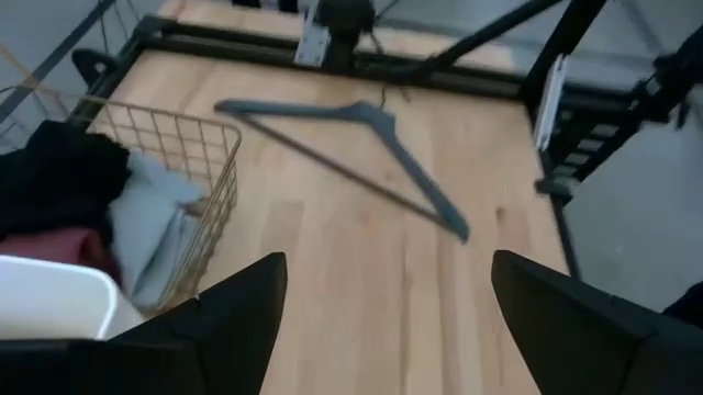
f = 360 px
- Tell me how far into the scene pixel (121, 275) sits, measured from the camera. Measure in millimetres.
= 376
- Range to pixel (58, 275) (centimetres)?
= 21
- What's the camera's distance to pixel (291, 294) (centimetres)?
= 43
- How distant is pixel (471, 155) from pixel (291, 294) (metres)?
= 0.37
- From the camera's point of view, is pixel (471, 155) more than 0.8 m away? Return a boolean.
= False
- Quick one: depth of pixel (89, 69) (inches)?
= 23
